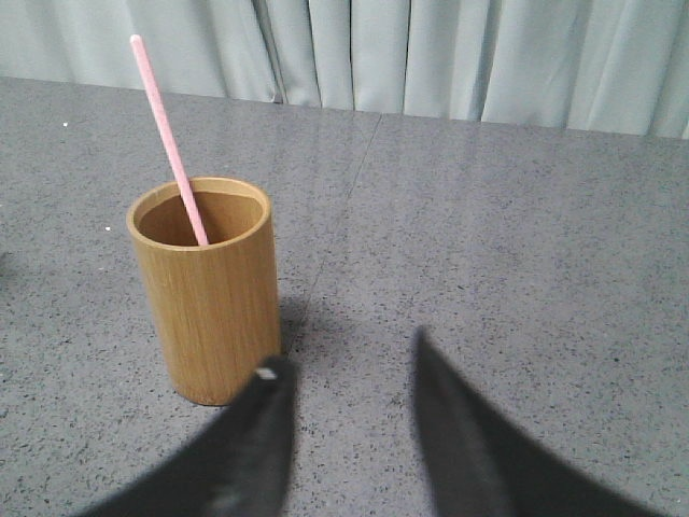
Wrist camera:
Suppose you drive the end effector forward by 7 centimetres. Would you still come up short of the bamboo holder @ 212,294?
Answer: Yes
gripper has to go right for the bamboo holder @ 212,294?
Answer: No
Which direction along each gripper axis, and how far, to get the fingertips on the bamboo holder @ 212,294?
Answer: Left: 7.7 centimetres, then down: 6.1 centimetres, then forward: 17.4 centimetres
